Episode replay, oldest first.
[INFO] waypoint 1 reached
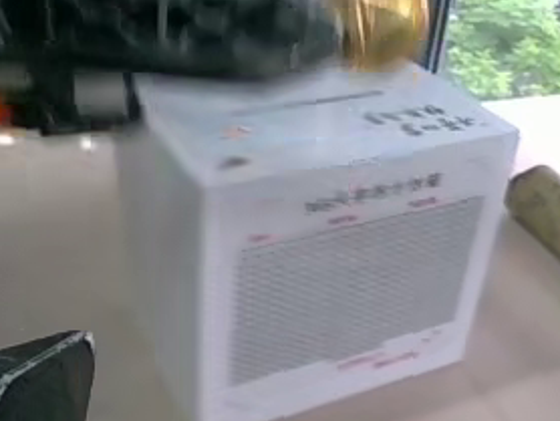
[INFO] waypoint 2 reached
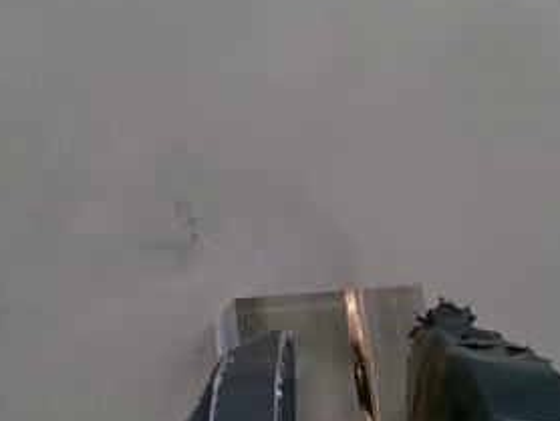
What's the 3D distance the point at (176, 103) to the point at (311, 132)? Approx. 2.5 cm
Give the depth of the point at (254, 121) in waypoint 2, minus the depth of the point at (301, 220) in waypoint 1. -19.3 cm
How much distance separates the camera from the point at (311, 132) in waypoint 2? Approx. 14.9 cm
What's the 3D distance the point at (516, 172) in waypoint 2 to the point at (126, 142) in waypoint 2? Approx. 7.6 cm
